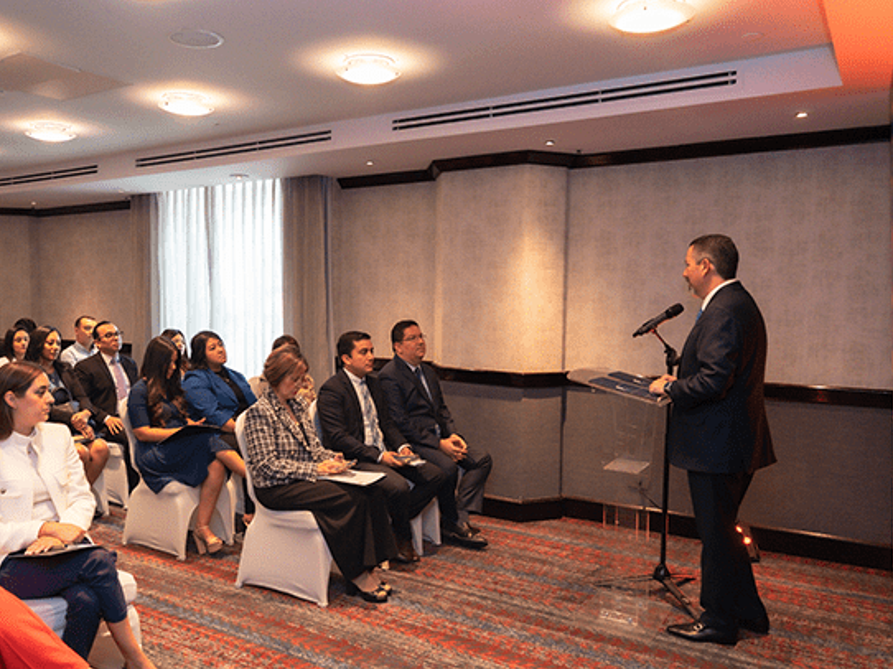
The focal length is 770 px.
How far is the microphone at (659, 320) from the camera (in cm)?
372.3
